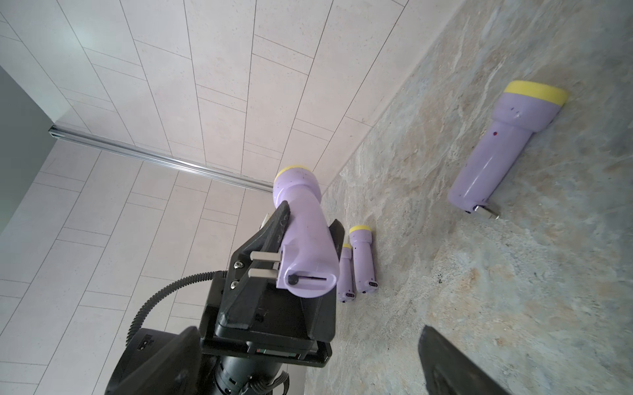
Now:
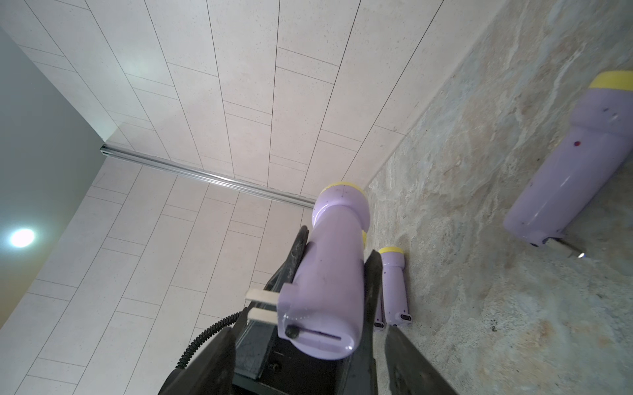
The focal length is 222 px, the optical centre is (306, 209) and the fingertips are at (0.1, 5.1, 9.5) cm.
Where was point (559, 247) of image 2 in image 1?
[484, 212]
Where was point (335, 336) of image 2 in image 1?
[323, 278]
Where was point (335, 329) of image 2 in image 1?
[325, 273]
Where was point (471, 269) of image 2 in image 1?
[424, 237]
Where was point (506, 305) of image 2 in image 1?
[449, 262]
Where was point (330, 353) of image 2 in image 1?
[317, 291]
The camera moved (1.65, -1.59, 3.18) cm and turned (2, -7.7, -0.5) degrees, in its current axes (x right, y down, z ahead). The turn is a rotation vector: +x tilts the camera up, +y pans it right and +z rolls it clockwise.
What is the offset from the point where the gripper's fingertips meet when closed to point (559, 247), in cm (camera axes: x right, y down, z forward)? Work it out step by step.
Same point in image 1: (484, 212)
Lens distortion: small, but non-square pixels can throw off triangulation
Depth by eye ≈ 18.1 cm
Right of the camera ≈ 20.8 cm
Down from the camera ≈ 2.8 cm
Offset = (right, down, depth) - fingertips = (20.8, 2.8, 18.1) - (0.1, 5.1, 9.5) = (20.7, -2.3, 8.6) cm
Between the fingers? no
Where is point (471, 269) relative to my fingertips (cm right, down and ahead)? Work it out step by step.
Same point in image 1: (424, 237)
Lens distortion: small, but non-square pixels can throw off triangulation
Depth by eye ≈ 27.1 cm
Right of the camera ≈ 20.2 cm
Down from the camera ≈ 6.8 cm
Offset = (right, down, depth) - fingertips = (20.2, 6.8, 27.1) - (0.1, 5.1, 9.5) = (20.1, 1.7, 17.6) cm
Between the fingers? no
